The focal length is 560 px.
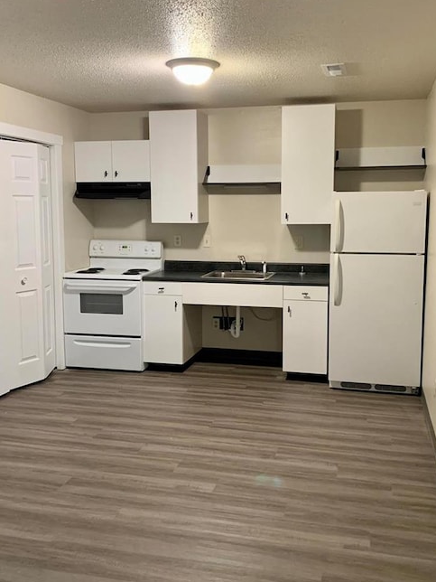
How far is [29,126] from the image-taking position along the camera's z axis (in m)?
4.61

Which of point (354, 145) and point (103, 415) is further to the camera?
point (354, 145)

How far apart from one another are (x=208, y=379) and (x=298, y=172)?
77.3 inches

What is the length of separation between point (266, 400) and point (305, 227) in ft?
5.65

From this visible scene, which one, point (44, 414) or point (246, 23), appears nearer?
point (246, 23)

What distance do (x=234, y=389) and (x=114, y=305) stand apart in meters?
1.35

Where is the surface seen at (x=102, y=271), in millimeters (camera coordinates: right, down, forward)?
(-1129, -191, 5494)

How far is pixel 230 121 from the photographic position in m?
5.28

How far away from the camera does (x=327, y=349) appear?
467 cm

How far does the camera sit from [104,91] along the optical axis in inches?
178

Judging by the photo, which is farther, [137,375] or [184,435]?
[137,375]

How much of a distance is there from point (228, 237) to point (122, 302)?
122 centimetres

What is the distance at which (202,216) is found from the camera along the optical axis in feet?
17.4

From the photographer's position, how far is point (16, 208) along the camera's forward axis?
4510mm

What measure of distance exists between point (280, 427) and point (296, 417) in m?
0.24

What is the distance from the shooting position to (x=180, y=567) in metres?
2.39

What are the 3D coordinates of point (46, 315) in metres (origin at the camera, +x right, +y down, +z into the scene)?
(-1.52, 0.22, 5.00)

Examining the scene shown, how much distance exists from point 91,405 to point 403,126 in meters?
3.53

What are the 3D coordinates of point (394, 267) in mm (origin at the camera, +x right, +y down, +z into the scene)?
(1387, -181, 4344)

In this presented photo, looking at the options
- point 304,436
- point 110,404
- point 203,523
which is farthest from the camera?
point 110,404

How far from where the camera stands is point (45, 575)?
2.36 m

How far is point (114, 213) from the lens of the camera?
18.8 ft

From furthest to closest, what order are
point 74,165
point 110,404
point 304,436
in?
point 74,165 > point 110,404 > point 304,436
